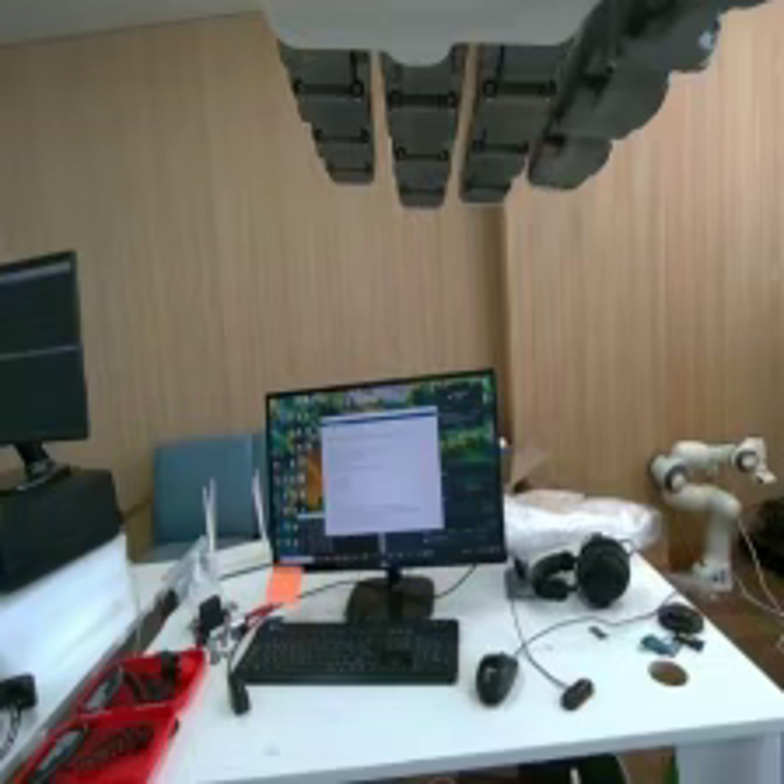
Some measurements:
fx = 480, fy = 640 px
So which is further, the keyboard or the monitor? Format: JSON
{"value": "monitor"}
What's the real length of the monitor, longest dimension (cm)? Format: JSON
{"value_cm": 53.0}
